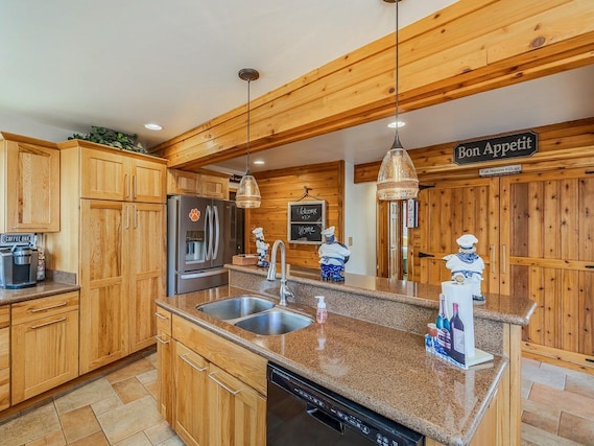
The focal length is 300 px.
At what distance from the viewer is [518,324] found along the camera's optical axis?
1.24 metres

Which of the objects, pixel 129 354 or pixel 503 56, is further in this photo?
pixel 129 354

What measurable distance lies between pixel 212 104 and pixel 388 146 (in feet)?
7.24

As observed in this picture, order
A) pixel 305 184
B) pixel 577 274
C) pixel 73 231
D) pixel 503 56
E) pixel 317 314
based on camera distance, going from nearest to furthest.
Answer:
1. pixel 503 56
2. pixel 317 314
3. pixel 73 231
4. pixel 577 274
5. pixel 305 184

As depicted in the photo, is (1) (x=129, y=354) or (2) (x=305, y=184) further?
(2) (x=305, y=184)

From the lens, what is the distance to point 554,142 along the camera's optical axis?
9.75 feet

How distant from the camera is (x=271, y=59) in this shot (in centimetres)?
171

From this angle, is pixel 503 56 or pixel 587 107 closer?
pixel 503 56

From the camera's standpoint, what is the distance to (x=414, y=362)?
1.23 metres

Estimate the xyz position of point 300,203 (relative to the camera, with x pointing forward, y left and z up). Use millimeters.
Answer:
(4604, -38, 307)

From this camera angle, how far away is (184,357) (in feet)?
5.89

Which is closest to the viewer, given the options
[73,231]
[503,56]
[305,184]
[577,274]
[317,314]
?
[503,56]

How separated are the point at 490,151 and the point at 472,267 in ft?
8.09

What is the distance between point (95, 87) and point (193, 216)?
1.62 m

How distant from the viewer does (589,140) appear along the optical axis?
2846 millimetres

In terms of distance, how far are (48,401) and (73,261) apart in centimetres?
113

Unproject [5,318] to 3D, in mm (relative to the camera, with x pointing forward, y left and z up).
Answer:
(2071, 2129, -694)

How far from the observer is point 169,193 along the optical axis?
3.29m

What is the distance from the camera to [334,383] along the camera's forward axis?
3.44 feet

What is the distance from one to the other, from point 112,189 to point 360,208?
339 centimetres

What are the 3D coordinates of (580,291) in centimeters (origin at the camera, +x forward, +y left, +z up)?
(306, -281, -68)

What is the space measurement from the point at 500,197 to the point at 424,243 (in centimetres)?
100

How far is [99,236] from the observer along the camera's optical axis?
266 centimetres
